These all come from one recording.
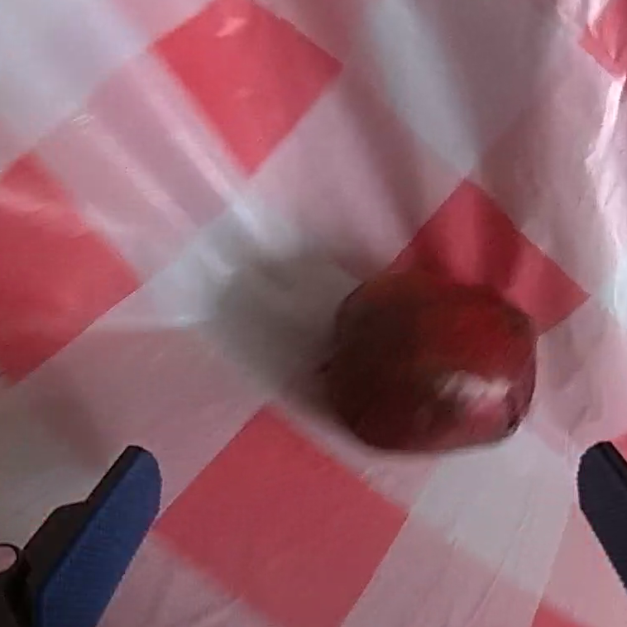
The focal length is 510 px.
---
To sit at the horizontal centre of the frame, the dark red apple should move left.
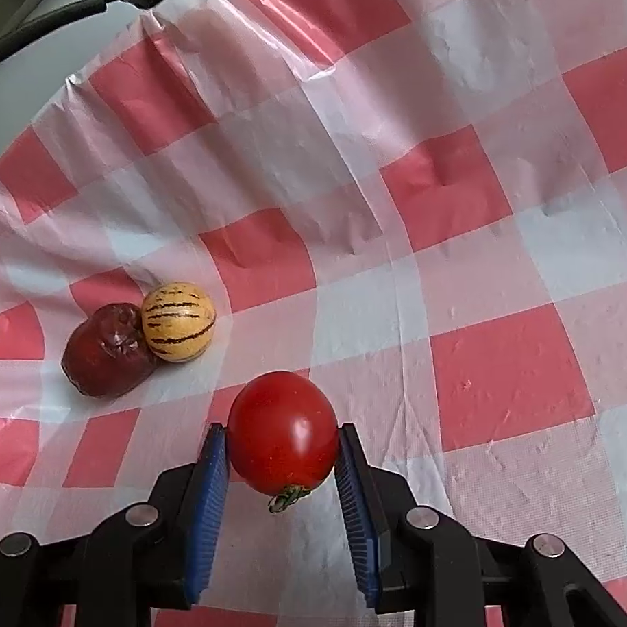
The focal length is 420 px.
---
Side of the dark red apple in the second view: left.
